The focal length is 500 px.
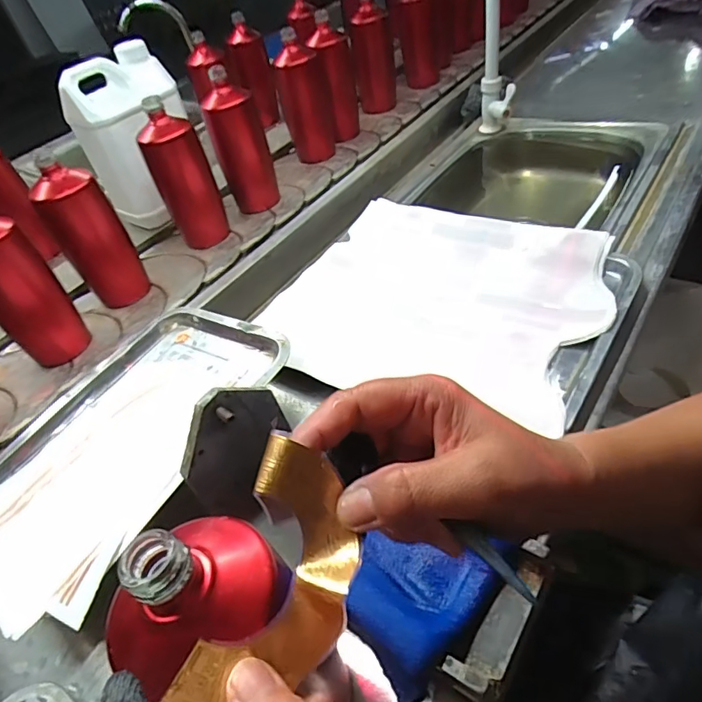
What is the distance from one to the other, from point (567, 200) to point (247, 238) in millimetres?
599

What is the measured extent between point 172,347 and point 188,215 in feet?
0.964

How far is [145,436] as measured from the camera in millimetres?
494

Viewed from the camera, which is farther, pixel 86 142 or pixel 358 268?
pixel 86 142

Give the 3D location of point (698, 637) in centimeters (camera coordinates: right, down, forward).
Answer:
(21.8, 17.9, 31.4)

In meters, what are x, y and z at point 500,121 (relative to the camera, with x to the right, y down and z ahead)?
(0.271, -0.414, 0.905)

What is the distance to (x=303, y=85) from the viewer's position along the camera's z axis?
0.893 metres

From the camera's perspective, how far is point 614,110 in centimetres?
88.4

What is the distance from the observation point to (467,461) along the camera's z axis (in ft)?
0.657

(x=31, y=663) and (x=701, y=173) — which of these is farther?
(x=701, y=173)

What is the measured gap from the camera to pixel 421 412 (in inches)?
8.56

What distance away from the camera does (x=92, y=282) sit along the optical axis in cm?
69.0

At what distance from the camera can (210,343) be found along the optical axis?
1.829 feet

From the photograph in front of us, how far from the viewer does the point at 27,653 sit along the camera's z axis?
39.8 centimetres

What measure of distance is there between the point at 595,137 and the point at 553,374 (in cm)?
61.4

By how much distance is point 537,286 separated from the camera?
1.873ft

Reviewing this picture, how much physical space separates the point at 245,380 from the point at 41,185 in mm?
369

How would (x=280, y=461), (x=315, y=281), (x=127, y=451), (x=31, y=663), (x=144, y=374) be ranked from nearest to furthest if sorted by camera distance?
(x=280, y=461), (x=31, y=663), (x=127, y=451), (x=144, y=374), (x=315, y=281)

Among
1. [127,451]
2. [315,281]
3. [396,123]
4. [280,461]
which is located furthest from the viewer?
[396,123]

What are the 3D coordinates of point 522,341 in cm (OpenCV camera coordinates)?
(17.4, -1.0, 50.8)

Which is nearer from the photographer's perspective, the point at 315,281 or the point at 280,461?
the point at 280,461

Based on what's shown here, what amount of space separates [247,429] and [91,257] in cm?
41.7

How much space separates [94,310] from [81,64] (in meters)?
0.356
